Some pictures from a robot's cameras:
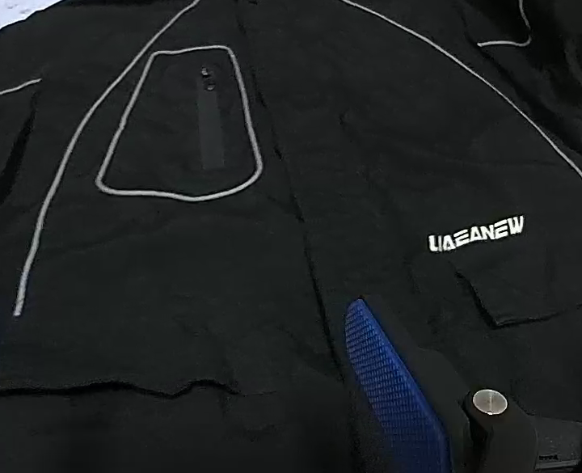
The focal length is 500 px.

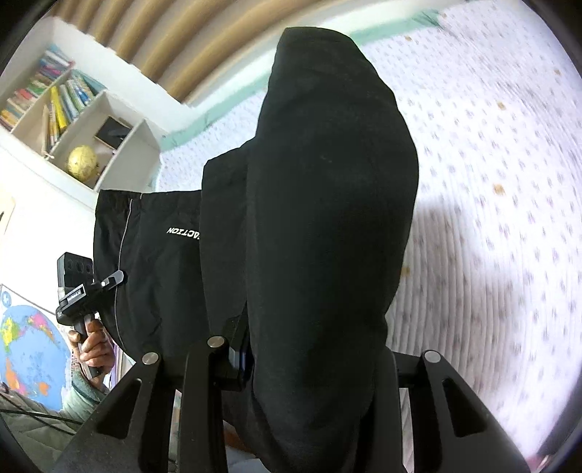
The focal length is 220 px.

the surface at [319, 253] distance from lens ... 6.3 cm.
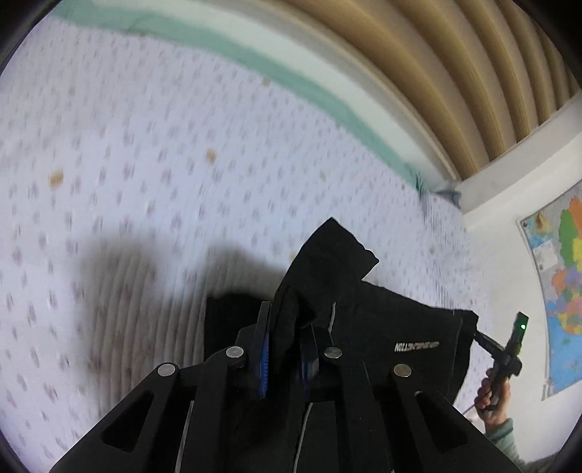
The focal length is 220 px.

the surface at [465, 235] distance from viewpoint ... 75.5 cm.
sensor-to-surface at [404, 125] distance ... 67.0 cm.
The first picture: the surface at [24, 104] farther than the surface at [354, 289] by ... 6.6 cm.
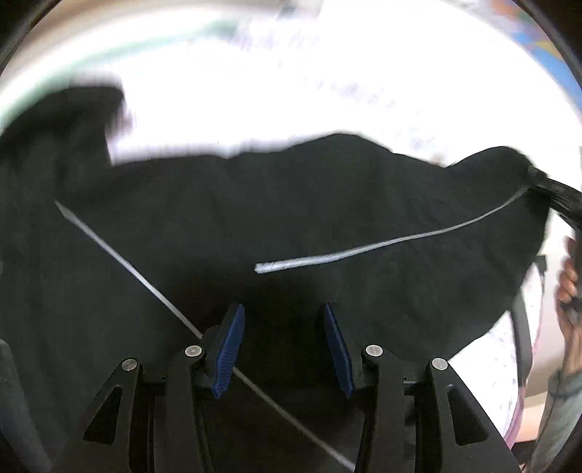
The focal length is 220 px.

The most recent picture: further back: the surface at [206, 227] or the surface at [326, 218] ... The surface at [326, 218].
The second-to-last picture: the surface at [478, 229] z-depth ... 85.7 cm.
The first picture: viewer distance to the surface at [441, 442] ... 7.5 cm.
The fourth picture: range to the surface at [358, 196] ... 16.5 cm.
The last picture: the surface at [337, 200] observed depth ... 16.0 cm.
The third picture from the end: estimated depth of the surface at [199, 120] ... 109.0 cm.
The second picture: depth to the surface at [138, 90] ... 87.1 cm.
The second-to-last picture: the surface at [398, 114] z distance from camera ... 63.6 cm.
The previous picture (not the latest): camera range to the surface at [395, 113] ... 63.4 cm.
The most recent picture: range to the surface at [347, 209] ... 15.8 cm.
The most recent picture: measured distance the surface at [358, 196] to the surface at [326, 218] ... 3.7 cm.
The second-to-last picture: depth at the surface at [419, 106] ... 58.1 cm.
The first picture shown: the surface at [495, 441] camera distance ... 7.3 cm.
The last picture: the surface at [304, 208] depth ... 15.1 cm.
